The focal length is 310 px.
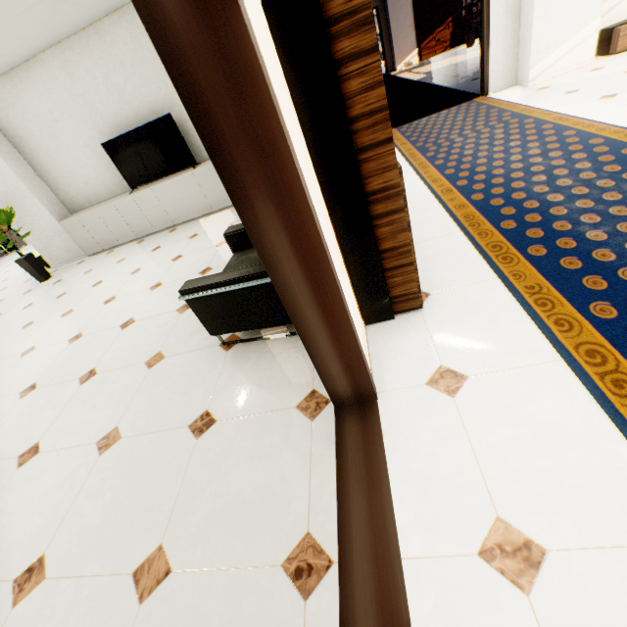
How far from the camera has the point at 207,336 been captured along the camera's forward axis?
2.77 m

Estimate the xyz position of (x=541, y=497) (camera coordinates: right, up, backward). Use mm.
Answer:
(851, -686, -1171)

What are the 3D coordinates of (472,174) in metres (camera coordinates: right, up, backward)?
(1.76, 1.53, -3.46)

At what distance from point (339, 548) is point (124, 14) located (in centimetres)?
693

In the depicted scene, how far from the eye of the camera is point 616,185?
2.45 meters

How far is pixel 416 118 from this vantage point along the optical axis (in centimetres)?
636

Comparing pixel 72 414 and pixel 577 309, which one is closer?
pixel 577 309

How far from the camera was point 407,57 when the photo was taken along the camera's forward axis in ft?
47.6

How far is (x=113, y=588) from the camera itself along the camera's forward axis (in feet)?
4.68

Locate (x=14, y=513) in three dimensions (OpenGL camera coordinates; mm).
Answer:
(-1868, -1251, -1957)

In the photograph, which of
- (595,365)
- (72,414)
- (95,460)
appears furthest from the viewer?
(72,414)

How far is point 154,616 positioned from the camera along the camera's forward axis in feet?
4.23

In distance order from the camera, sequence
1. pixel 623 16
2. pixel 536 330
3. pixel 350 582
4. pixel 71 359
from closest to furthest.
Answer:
pixel 350 582, pixel 536 330, pixel 71 359, pixel 623 16

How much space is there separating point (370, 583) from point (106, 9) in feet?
22.7

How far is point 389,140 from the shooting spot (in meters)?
1.50

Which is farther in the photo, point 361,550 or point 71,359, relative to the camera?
point 71,359

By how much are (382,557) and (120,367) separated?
266 centimetres

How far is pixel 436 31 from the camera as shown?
45.6 feet

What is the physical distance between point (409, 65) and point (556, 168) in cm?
1570

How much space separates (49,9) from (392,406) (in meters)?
5.86

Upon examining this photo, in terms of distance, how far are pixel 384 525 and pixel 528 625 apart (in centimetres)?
49

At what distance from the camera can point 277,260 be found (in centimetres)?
120
